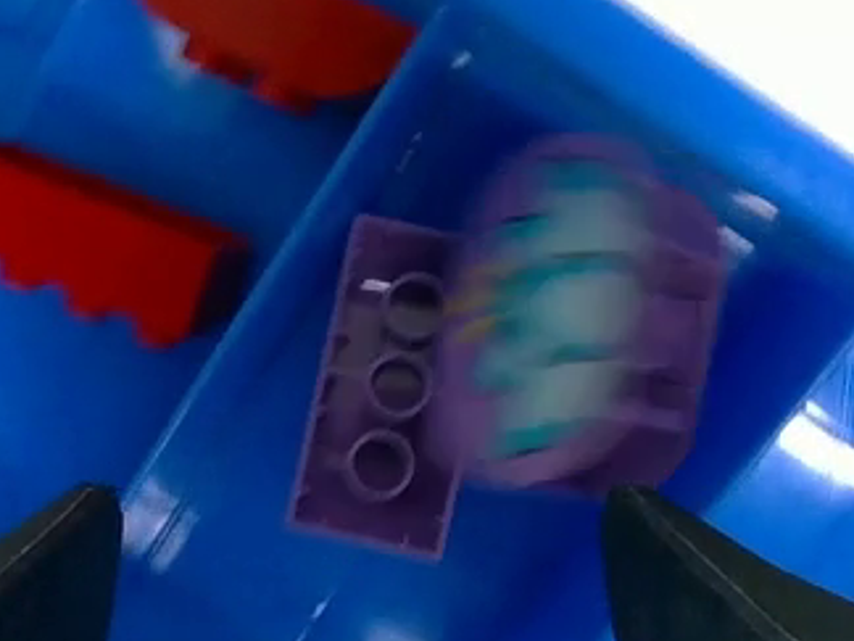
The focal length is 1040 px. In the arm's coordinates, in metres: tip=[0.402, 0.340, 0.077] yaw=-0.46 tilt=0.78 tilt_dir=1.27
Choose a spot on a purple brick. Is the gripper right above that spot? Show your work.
Purple brick: at (372, 486)
Going straight down, the gripper lands at: (409, 436)
Error right in the image: about -0.007 m
Error up in the image: about -0.010 m
Image right, in the arm's axes = (cos(yaw), sin(yaw)) = (cos(-0.46), sin(-0.46)) = (0.896, -0.444)
Image up, in the arm's axes = (-sin(yaw), cos(yaw)) = (0.444, 0.896)
Move = error right * image right + error up * image up = -0.007 * (0.896, -0.444) + (-0.010) * (0.444, 0.896) = (-0.011, -0.006) m
Target = tip + move = (0.402, 0.340) + (-0.011, -0.006) = (0.391, 0.334) m
Length of the move = sqrt((-0.011)^2 + (-0.006)^2) = 0.013 m
Lined up (within 0.02 m)? 0.013 < 0.02, so yes
